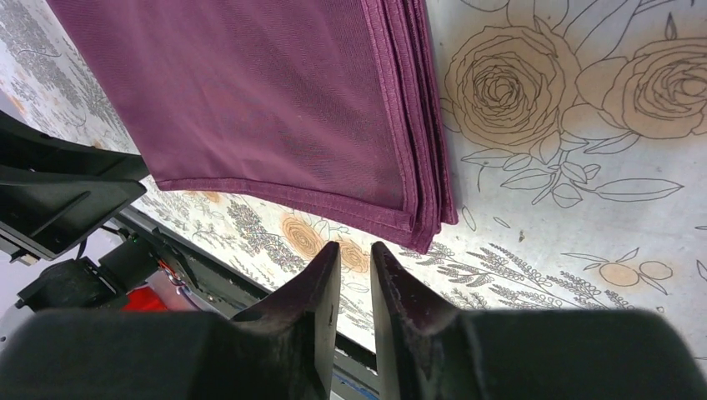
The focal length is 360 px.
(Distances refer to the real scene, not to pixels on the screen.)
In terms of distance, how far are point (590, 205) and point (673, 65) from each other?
4.7cm

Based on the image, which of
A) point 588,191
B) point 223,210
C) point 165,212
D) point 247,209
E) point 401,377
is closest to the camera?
point 401,377

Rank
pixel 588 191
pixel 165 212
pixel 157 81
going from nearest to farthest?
pixel 588 191
pixel 157 81
pixel 165 212

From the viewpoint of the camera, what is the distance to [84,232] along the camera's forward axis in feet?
0.89

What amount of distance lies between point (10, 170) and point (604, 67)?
332mm

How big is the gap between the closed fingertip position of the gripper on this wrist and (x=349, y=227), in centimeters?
6.0

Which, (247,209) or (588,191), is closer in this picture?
(588,191)

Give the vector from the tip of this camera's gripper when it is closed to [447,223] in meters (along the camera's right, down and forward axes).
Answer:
(0.041, -0.010, 0.012)

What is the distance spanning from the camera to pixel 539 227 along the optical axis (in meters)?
0.14

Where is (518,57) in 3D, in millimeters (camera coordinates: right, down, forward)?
(47, -43, 105)

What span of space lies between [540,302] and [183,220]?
355mm

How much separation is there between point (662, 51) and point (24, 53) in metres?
0.52

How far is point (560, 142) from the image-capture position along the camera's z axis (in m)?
0.11

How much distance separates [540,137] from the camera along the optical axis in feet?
0.38

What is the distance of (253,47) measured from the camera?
16.5 cm

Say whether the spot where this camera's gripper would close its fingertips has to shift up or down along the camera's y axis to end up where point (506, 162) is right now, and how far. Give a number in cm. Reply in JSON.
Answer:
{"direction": "up", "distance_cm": 3.3}

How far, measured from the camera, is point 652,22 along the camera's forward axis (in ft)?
0.28

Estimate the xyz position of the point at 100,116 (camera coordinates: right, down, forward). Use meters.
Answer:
(-0.250, -0.086, 0.348)

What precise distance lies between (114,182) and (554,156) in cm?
28.3

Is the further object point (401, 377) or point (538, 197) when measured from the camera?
point (538, 197)

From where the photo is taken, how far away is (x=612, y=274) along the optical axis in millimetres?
129

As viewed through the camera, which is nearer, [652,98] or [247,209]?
[652,98]

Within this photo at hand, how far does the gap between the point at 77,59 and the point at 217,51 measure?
8.07 inches

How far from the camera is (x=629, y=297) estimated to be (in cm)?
13.0

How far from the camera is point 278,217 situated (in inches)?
10.04

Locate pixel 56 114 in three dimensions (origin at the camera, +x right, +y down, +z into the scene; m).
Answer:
(-0.372, -0.111, 0.441)

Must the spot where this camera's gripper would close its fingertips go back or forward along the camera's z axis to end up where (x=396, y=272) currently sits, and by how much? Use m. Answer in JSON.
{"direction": "back", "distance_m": 0.043}
